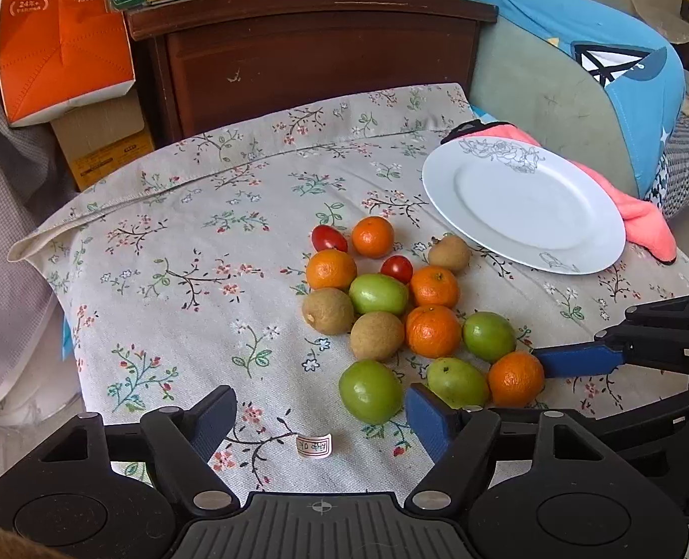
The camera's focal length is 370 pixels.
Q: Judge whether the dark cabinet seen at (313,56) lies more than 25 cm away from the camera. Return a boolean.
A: true
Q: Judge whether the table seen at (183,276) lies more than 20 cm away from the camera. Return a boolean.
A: true
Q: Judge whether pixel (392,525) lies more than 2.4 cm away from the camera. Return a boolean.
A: true
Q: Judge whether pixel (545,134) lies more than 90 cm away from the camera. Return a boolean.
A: false
